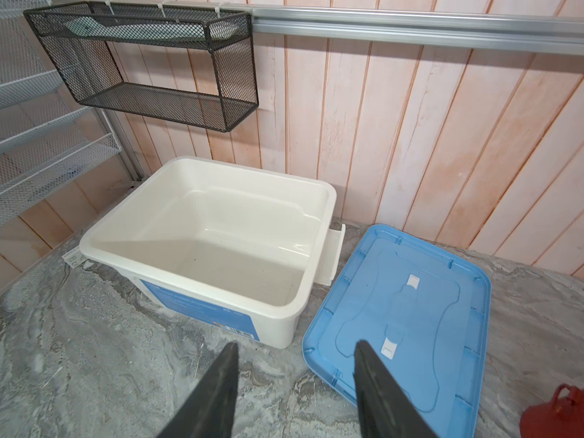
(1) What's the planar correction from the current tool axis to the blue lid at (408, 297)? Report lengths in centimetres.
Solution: 21.4 centimetres to the right / 24.4 centimetres down
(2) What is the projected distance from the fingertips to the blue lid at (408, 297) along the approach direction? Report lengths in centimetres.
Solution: 27.5 centimetres
